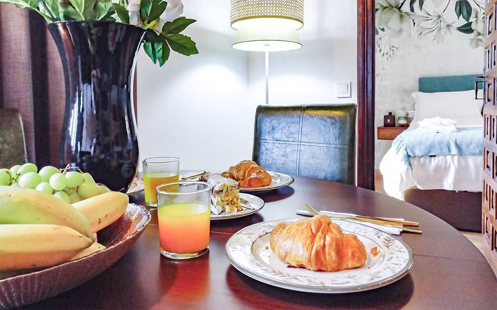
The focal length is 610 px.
Question: I'd like the distance from the camera to the croissant at pixel (317, 245).
A) 85 centimeters
B) 42 centimeters
Answer: A

Question: Estimate how far from the lens the white plate with floral rim at pixel (310, 281) is.
A) 39 centimeters
B) 81 centimeters
Answer: B

Question: What's the distance to the gold fork at pixel (365, 219) from the camera position?
A) 27 centimeters
B) 54 centimeters
C) 214 centimeters
D) 107 centimeters
Answer: D

Question: Let me know the depth of the dark ceramic vase at pixel (99, 98).
A) 115 centimeters
B) 227 centimeters
C) 58 centimeters
Answer: A

Question: Report the depth value at the napkin at pixel (374, 226).
A) 60 centimeters
B) 104 centimeters
Answer: B

Question: distance camera the point at (57, 11)
A) 70 centimeters
B) 187 centimeters
C) 114 centimeters
D) 43 centimeters
Answer: C

